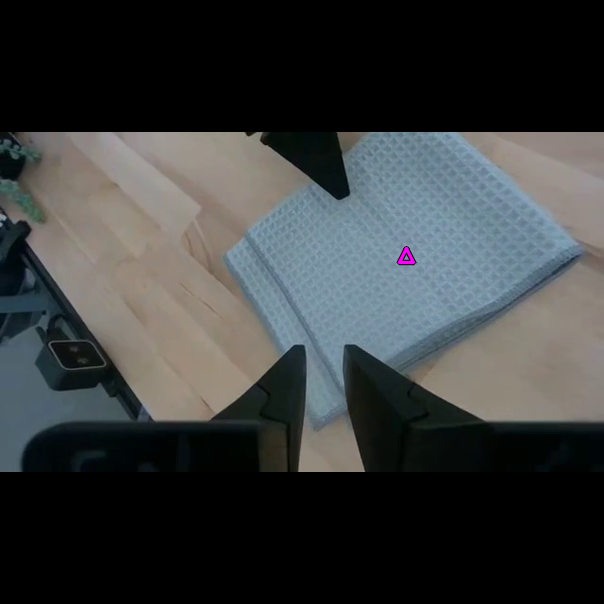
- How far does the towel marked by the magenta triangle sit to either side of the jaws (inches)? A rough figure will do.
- right by 3 inches
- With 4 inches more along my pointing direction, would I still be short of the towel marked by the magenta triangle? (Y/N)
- Y
